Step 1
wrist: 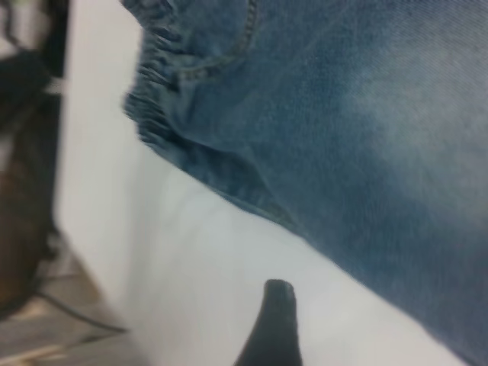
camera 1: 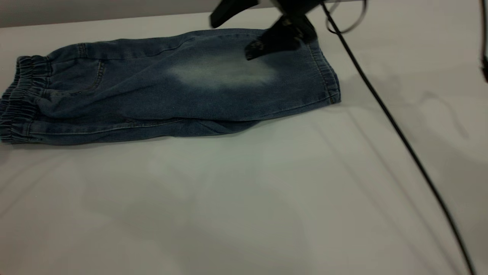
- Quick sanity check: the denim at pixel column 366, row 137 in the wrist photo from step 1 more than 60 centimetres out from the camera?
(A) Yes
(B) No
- B
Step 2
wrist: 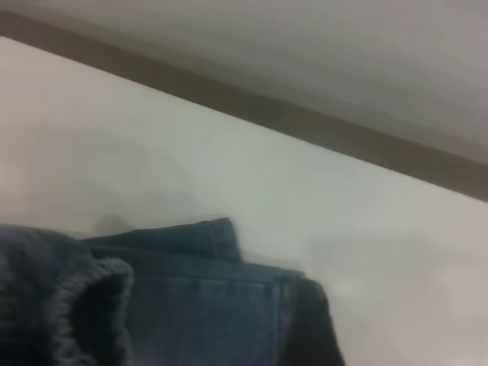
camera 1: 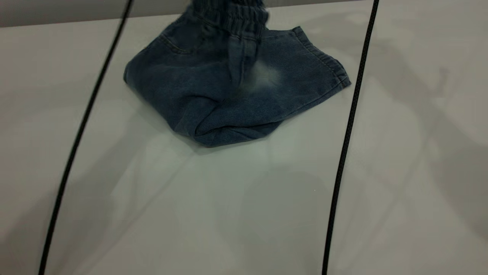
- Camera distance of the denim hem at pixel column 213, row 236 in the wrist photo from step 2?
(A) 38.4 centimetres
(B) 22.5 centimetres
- A
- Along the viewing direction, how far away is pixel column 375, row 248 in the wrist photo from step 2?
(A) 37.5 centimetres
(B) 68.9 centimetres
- A
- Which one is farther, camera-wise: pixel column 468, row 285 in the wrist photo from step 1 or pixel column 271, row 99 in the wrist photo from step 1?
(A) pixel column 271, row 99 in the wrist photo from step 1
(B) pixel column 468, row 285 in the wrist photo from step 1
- A
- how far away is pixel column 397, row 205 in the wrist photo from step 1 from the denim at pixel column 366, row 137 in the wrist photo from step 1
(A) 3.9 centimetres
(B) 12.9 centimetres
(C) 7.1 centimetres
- A
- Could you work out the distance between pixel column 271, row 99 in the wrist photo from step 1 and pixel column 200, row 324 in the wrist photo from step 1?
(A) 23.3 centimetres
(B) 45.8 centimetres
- A
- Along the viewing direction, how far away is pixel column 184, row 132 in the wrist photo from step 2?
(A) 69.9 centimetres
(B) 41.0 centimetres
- B
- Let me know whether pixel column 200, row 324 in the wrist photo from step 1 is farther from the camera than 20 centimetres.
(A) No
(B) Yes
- B
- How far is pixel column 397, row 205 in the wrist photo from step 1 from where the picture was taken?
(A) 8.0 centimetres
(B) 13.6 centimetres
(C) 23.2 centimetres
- C
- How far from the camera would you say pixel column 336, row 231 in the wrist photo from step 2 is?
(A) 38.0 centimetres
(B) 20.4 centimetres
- A
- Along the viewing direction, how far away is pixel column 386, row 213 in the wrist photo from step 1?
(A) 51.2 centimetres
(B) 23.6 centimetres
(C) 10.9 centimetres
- B
